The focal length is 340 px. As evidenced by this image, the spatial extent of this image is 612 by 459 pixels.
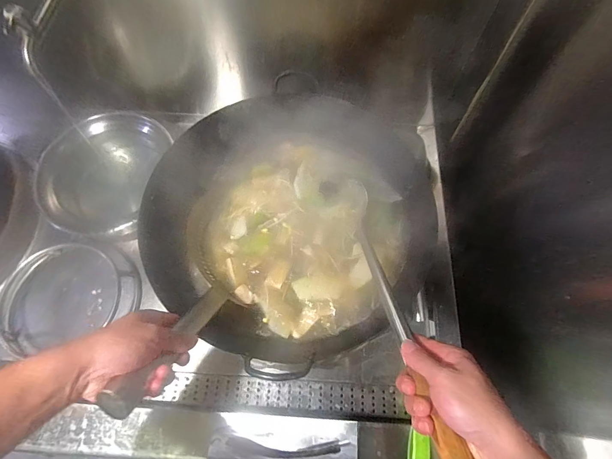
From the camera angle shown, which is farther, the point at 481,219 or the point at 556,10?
the point at 481,219

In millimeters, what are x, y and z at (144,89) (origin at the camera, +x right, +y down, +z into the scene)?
(-438, -379, 923)

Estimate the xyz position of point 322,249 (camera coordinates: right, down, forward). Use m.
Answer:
(0.029, 0.035, 0.594)

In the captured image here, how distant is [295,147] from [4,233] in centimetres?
63.8

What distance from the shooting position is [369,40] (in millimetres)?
835

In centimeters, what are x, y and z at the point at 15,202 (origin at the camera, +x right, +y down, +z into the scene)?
(-62.6, -5.9, 73.4)

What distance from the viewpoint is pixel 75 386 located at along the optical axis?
31.5 cm

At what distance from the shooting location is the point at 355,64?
0.866 m

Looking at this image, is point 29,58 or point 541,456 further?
point 29,58

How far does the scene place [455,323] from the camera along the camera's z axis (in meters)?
0.658

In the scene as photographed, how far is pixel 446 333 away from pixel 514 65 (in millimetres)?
576

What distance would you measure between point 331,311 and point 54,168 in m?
0.693

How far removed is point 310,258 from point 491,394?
0.333m

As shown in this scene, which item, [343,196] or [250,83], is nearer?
[343,196]

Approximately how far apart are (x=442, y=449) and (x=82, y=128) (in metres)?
0.841

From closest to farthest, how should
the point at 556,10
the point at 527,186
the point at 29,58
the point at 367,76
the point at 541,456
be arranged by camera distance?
the point at 541,456 < the point at 29,58 < the point at 556,10 < the point at 527,186 < the point at 367,76

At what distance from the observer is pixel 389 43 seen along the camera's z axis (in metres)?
0.822

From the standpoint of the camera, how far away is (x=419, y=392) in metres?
0.357

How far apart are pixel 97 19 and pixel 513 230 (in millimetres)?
1093

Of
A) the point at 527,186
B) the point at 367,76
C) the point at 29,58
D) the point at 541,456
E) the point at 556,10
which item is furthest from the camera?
the point at 367,76

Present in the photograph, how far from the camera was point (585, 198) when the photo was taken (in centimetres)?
71.6

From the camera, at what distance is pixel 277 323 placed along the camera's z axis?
0.534 meters

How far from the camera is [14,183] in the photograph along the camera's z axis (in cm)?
73.7
